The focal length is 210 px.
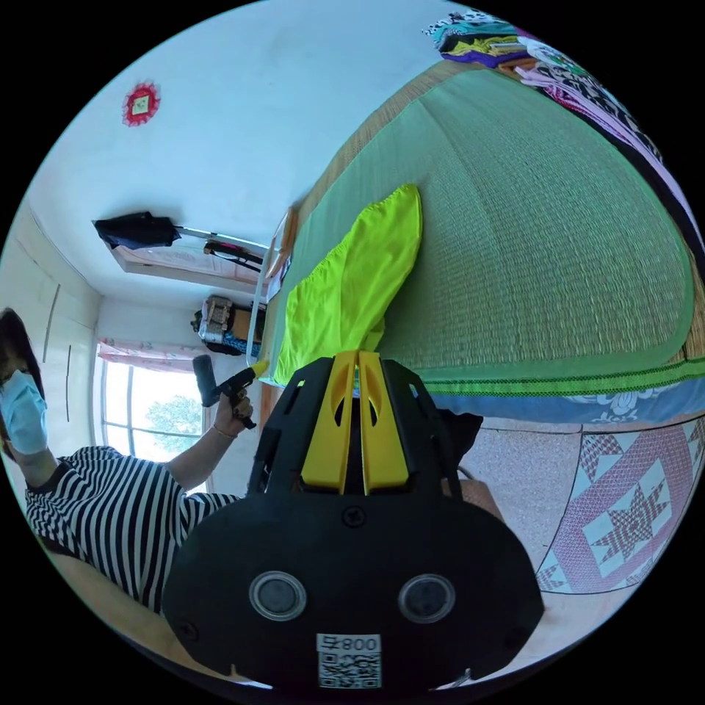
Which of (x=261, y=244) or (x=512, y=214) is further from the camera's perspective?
(x=261, y=244)

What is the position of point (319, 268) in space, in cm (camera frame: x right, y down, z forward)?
(-15.4, -37.6, 79.3)

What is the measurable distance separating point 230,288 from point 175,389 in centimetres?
271.4

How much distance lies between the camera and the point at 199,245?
1.813 metres

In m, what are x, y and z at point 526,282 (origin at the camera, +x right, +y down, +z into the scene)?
(0.226, -0.103, 0.209)

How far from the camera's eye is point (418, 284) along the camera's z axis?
0.375 m

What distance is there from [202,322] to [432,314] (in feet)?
12.928

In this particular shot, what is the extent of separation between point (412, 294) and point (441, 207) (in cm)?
20.2

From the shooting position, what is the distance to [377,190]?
546mm

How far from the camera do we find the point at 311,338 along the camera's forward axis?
2.363 feet

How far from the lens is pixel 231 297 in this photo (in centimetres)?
327.5

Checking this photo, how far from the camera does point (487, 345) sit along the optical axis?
0.838ft

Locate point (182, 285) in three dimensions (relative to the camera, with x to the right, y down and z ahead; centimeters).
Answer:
(-297.8, -127.2, 263.8)

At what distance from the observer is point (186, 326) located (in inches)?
136.85

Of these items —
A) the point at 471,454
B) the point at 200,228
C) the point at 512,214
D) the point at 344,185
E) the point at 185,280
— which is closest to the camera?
the point at 512,214

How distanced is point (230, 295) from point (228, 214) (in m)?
2.020

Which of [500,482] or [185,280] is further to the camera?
[185,280]

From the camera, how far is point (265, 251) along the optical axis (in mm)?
2042

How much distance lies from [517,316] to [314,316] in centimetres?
64.3

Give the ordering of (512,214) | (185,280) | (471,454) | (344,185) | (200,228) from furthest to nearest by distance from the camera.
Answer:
(185,280)
(200,228)
(471,454)
(344,185)
(512,214)

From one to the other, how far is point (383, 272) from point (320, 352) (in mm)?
310

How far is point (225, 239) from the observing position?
1.784 metres
